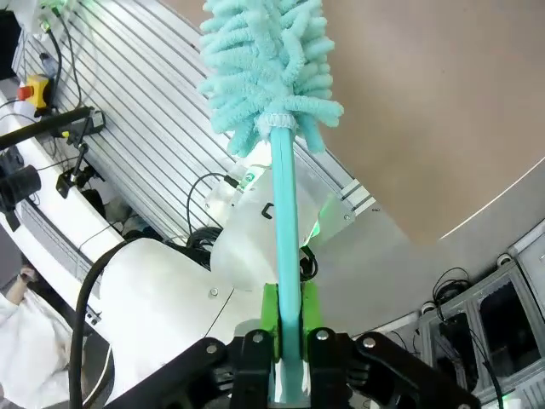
Checking: how far is the spot at (346, 296) from my camera right now?
A: 3.07 meters
B: 1.43 meters
B
what depth is the spot at (398, 279) at
A: 1.27 meters
B: 0.60 meters
A
Can you tell how far the spot at (361, 279) is from the camera?
A: 0.84 meters
B: 1.35 meters
B
Is distance camera to the spot at (269, 389) smaller than 0.05 meters?
A: No
B: Yes
A
Estimate how far from the lens the spot at (377, 269) is.
A: 2.73 meters
B: 5.79 meters
C: 1.29 meters
C
Please estimate how far the spot at (365, 22) lies from the spot at (269, 389).
A: 0.37 meters
B: 0.77 meters
A
